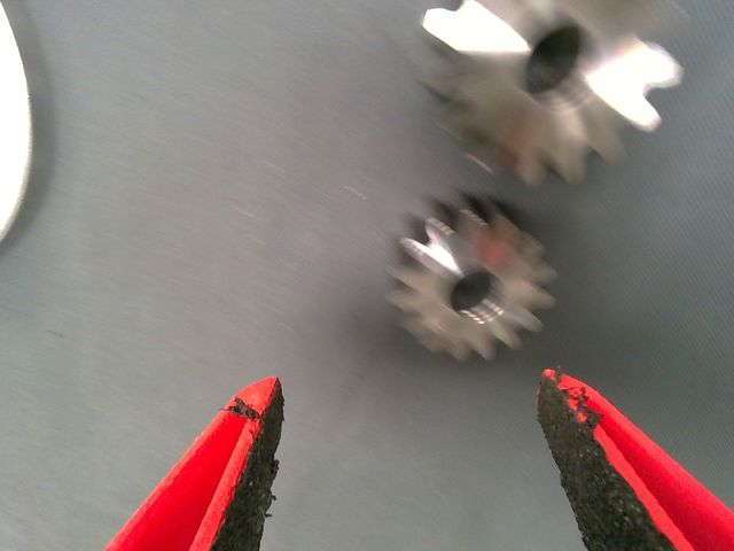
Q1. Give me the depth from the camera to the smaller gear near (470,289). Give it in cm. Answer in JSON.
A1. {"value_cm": 11.9}

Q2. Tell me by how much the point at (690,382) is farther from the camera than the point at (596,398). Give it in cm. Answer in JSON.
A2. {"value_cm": 7.1}

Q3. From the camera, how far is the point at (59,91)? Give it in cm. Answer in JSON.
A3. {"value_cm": 11.4}

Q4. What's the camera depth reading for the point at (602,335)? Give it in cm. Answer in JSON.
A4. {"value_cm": 14.3}

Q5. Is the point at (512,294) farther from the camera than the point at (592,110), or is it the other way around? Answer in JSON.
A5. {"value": "point at (512,294)"}

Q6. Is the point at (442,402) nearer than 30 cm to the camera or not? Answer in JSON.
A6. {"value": true}

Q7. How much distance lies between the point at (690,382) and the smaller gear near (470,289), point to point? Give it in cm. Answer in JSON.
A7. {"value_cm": 9.3}

